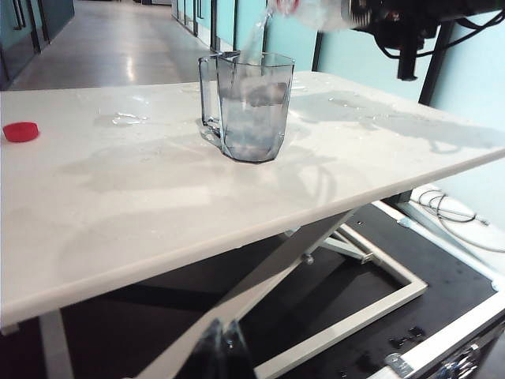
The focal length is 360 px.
- Tell me the gap between the fingertips and the mug. (in cm)
- 28.7 cm
- From the tips of the fingers, how far is it to the red cap? (in cm)
- 39.5 cm
